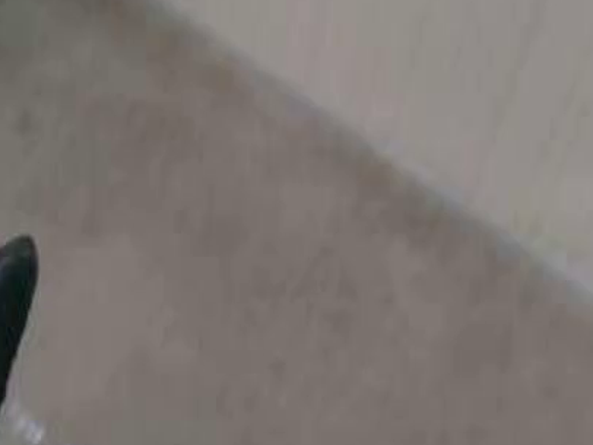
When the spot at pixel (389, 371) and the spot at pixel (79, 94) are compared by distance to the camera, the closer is the spot at pixel (389, 371).
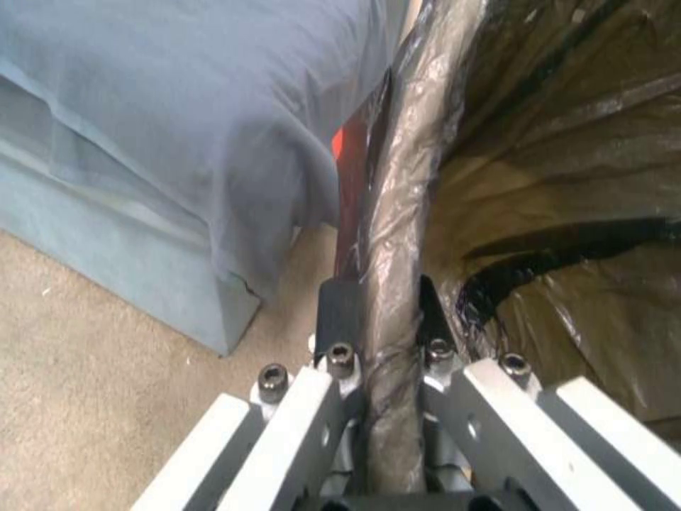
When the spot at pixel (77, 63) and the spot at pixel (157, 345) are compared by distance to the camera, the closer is the spot at pixel (77, 63).
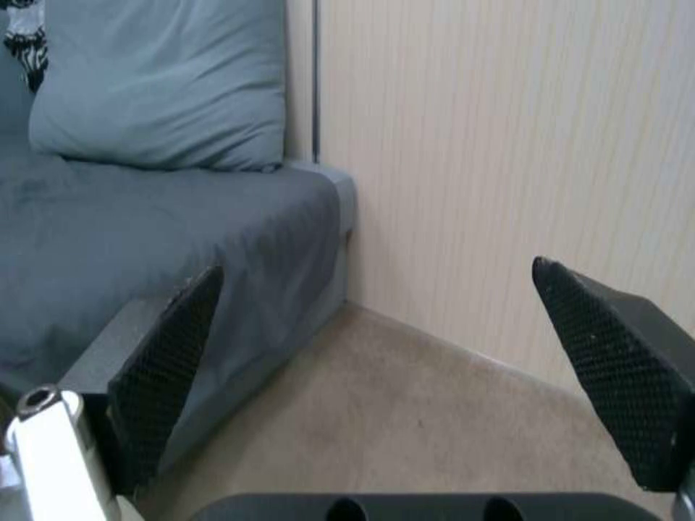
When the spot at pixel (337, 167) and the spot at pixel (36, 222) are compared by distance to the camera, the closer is the spot at pixel (36, 222).
